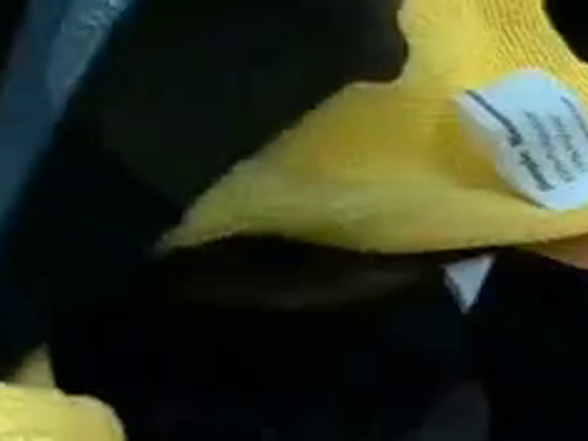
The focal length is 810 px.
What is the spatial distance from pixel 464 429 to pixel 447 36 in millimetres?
93

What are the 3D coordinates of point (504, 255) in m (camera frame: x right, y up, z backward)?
(0.037, -0.006, -0.138)

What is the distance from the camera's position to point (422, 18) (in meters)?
0.16

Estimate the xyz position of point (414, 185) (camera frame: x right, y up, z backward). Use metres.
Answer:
(0.022, 0.006, -0.143)

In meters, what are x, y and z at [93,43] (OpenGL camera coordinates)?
(-0.020, 0.019, -0.094)

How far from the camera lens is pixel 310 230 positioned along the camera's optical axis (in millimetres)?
138

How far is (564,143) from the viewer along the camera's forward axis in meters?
0.15

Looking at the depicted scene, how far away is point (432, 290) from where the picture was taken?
0.434 feet

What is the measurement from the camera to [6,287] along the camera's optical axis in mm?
102

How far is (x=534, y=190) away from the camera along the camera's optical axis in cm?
14.3

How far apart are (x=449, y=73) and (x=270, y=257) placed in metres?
0.05

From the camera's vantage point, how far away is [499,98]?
151 mm

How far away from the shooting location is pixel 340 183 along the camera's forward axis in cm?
14.2

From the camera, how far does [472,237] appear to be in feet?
0.45
